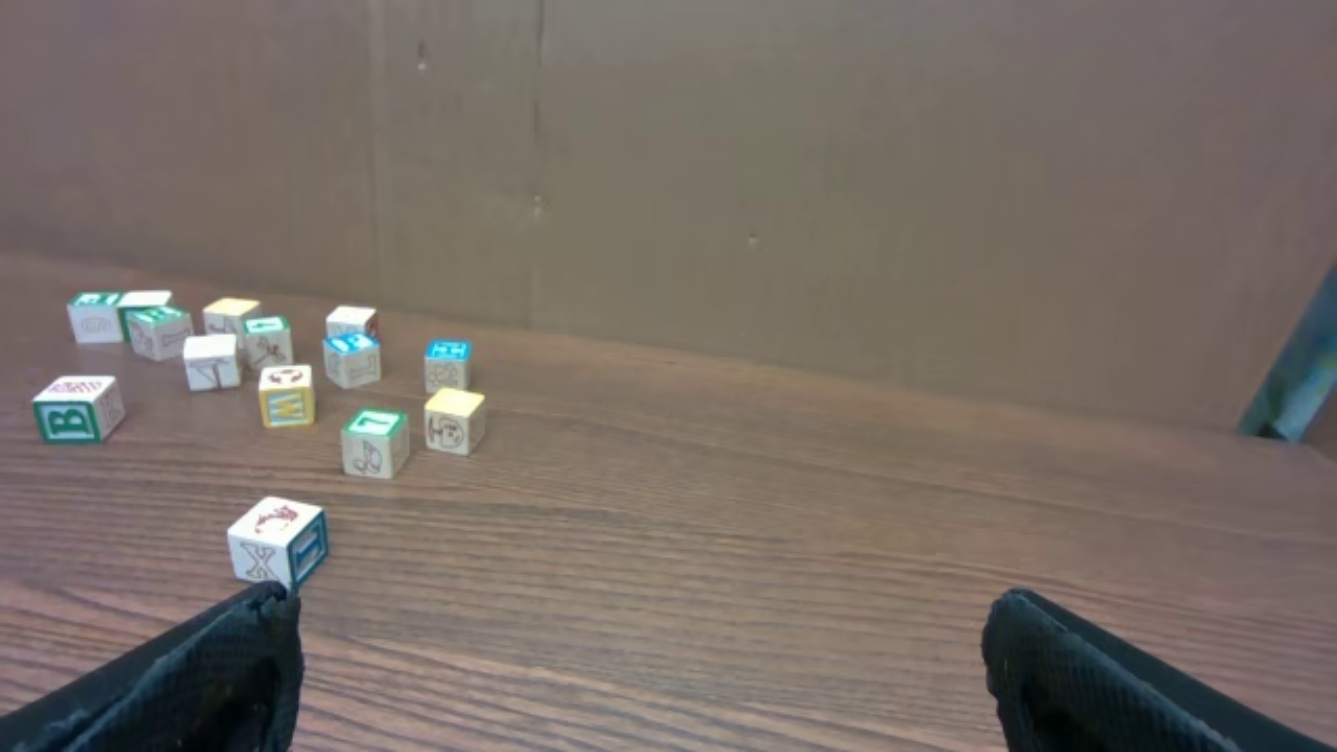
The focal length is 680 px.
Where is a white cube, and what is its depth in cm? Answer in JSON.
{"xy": [349, 347], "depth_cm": 49.7}
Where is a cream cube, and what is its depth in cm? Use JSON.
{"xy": [452, 414], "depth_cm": 43.5}
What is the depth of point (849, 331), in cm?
62.2
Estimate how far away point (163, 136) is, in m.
0.62
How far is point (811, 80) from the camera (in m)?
0.54
